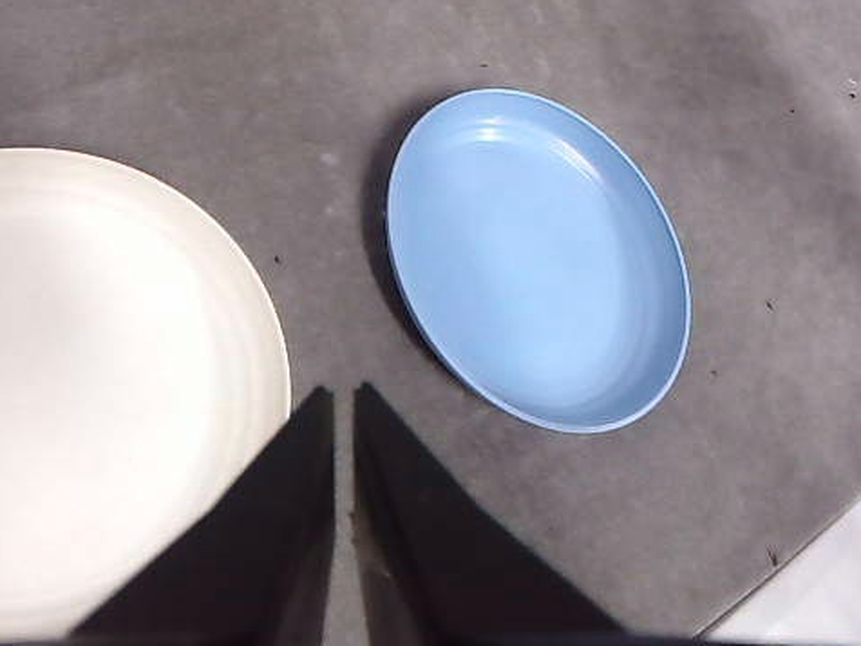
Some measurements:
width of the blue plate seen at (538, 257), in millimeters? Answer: 199 millimeters
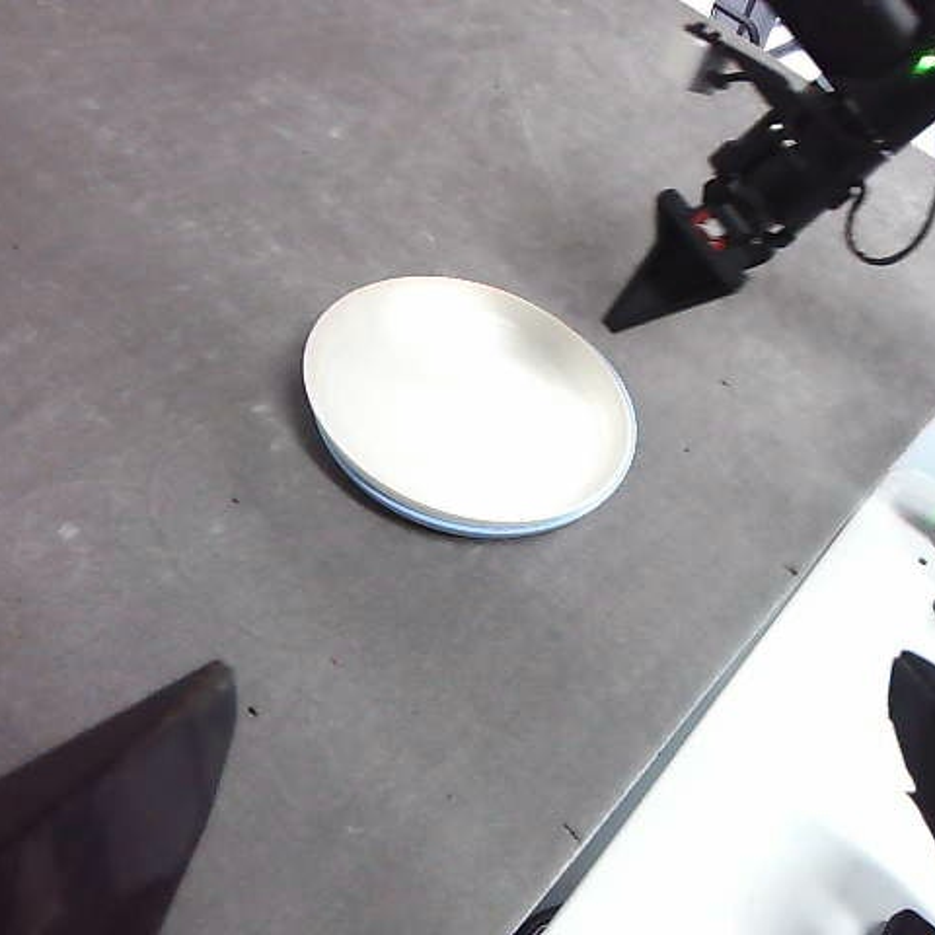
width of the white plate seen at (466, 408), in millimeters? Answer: 203 millimeters
